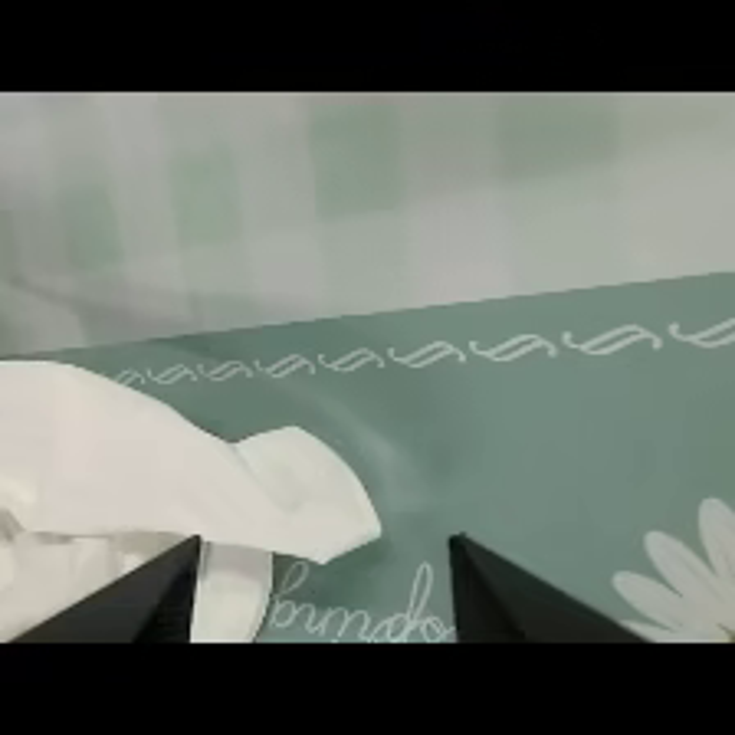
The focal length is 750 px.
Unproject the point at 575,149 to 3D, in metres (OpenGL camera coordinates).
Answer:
(0.087, 0.088, -0.257)

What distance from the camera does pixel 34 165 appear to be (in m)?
0.403

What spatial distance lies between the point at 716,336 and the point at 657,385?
0.079 ft

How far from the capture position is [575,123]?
25.5 cm

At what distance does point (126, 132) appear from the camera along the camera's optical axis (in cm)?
36.4

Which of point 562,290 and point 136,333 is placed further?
point 136,333

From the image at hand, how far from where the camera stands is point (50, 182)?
39.9cm

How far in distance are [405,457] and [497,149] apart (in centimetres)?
12.5

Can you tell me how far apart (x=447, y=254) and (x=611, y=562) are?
13.0cm

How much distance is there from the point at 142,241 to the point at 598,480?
0.789 feet

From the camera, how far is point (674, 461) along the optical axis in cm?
26.0

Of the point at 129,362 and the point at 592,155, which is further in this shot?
the point at 129,362

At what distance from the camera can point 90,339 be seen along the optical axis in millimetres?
411

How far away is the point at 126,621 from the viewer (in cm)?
14.0

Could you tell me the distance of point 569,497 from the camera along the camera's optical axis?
277 mm

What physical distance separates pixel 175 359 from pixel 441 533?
0.531 feet

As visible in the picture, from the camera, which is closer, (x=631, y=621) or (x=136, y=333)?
(x=631, y=621)

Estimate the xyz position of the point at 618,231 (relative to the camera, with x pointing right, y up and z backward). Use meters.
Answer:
(0.101, 0.060, -0.255)

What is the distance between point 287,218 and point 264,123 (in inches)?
1.60

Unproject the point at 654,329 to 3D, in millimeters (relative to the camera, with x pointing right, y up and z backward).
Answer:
(113, 27, -255)

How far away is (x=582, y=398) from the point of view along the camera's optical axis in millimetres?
272
